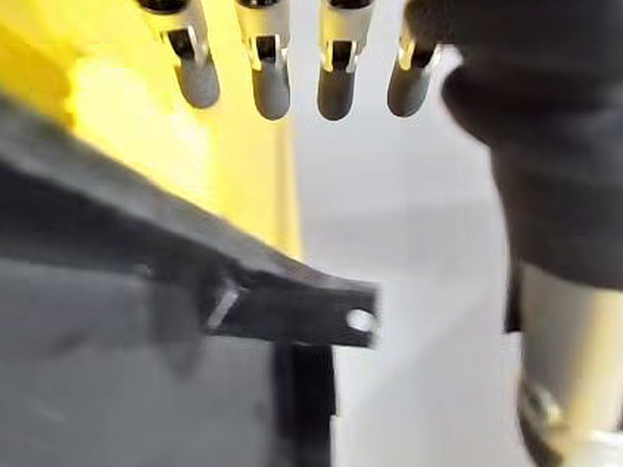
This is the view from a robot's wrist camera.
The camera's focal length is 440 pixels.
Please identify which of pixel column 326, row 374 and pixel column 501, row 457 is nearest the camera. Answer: pixel column 326, row 374
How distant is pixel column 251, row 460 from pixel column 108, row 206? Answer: 3.5 in
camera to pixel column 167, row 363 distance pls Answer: 3.9 in
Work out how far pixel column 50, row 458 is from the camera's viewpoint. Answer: 2.6 in
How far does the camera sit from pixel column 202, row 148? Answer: 6.1 in
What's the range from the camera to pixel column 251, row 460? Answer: 5.1 in
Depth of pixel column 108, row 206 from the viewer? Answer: 3.0 in
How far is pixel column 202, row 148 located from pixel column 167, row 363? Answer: 3.2 in
